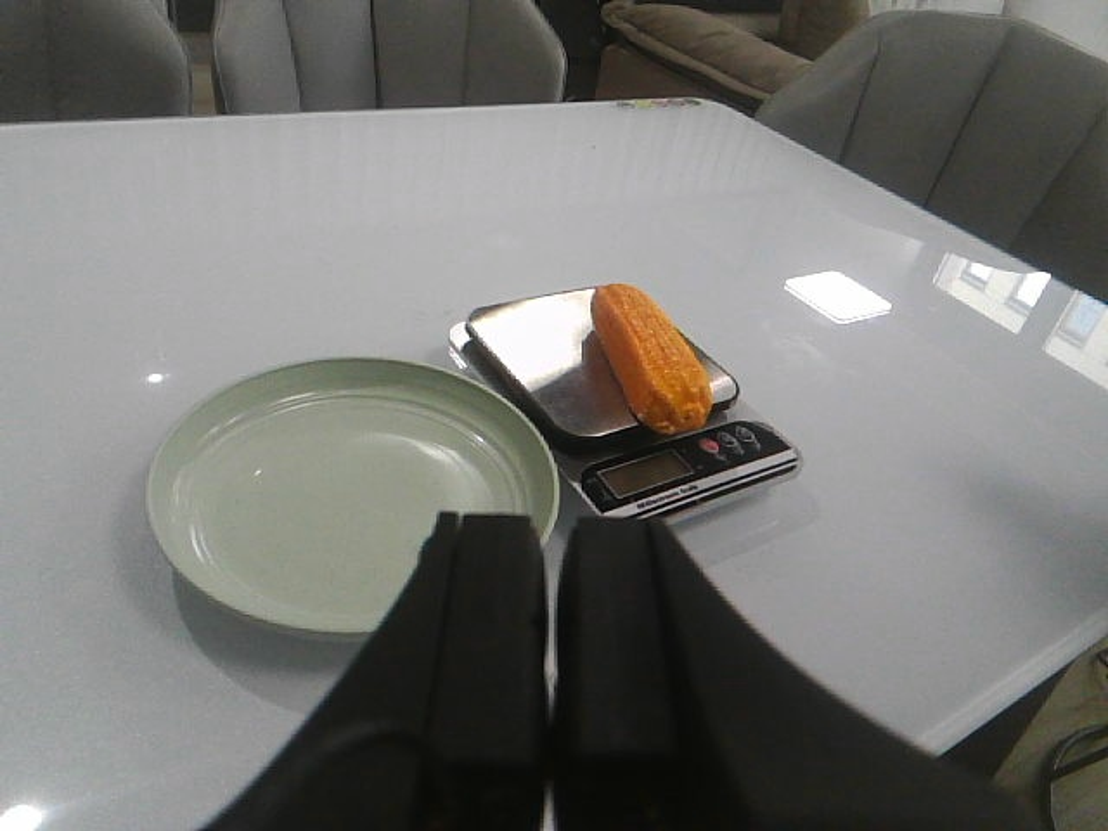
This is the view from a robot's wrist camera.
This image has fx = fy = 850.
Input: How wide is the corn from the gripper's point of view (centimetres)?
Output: Looks like 4.5 cm.
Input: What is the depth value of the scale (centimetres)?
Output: Around 52.9 cm.
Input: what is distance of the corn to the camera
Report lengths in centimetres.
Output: I'd estimate 46.4 cm.
